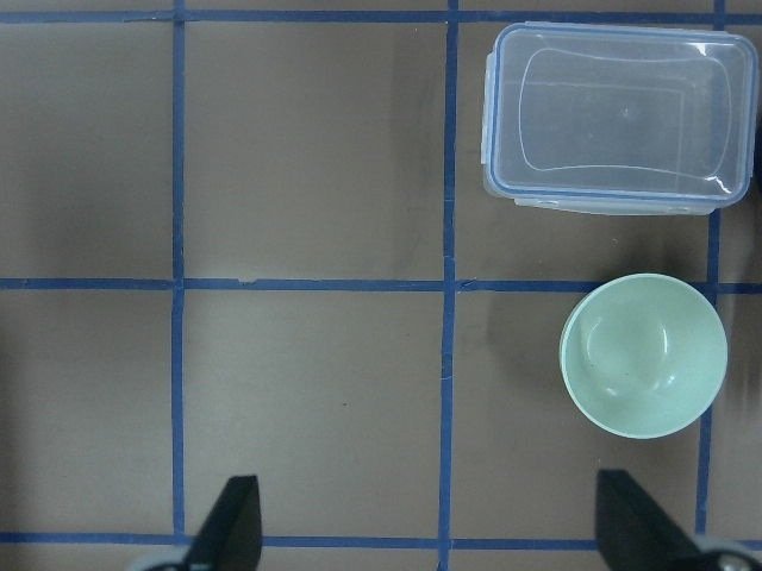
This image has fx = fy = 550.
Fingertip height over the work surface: 13.3 inches
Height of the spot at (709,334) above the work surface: 1.9 inches
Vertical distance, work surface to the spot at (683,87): 2.9 inches
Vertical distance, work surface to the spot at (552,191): 3.0 inches
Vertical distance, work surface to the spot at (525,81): 3.0 inches
